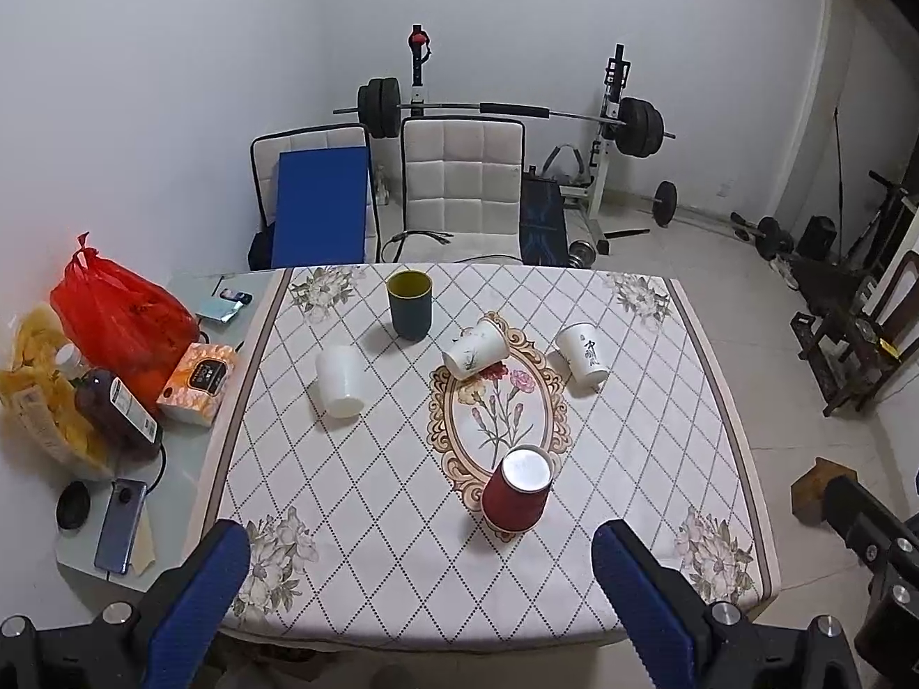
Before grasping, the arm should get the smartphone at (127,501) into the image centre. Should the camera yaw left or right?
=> Left.
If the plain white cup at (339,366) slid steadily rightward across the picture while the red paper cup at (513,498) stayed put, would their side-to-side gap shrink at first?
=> Yes.
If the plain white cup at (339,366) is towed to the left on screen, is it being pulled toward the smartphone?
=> Yes.
